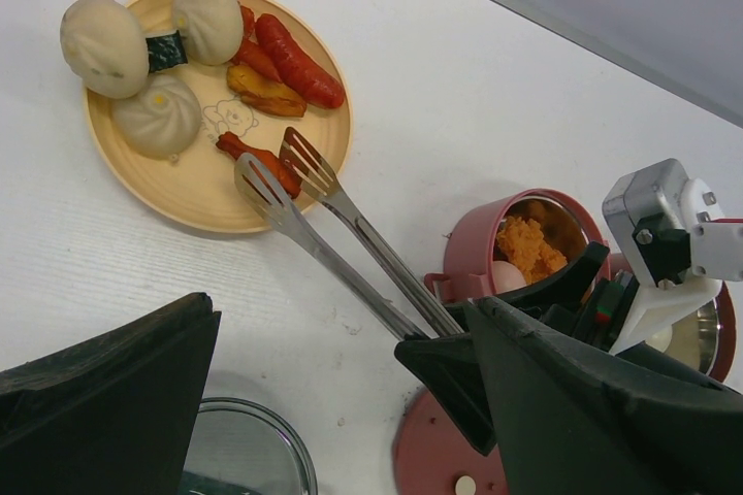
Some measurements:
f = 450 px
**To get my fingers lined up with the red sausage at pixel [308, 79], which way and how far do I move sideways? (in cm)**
3.9 to the left

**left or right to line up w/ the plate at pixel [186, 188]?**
left

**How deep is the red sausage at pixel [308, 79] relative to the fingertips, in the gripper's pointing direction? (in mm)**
252

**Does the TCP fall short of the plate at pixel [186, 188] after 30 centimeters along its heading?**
no

